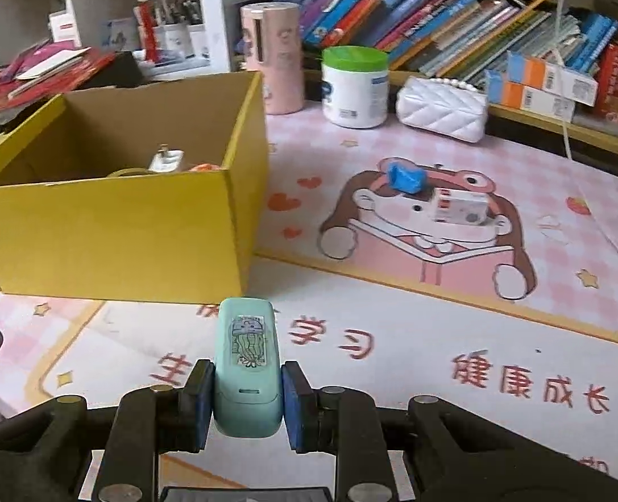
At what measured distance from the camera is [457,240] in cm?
39.1

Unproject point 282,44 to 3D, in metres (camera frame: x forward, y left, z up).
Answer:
(0.542, 0.029, 0.288)

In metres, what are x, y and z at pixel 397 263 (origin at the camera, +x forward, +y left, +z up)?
(0.365, -0.077, -0.010)

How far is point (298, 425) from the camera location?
9.4 cm

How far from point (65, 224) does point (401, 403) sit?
0.863ft

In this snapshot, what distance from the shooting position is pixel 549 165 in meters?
0.522

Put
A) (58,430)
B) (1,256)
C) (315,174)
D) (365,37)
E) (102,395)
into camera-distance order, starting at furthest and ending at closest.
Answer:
(365,37)
(315,174)
(1,256)
(102,395)
(58,430)

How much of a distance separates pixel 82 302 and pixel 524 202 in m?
0.471

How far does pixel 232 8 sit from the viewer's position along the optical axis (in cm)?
63.3

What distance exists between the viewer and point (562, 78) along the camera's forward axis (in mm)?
515

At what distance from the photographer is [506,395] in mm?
263

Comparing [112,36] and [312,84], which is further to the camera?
[112,36]

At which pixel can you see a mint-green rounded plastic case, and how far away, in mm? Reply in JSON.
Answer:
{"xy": [248, 364], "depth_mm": 131}

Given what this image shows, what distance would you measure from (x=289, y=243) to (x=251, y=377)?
0.850ft

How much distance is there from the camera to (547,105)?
551mm

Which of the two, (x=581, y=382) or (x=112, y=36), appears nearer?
(x=581, y=382)

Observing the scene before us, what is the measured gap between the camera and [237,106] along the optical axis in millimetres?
427

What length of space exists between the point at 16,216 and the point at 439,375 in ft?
1.077
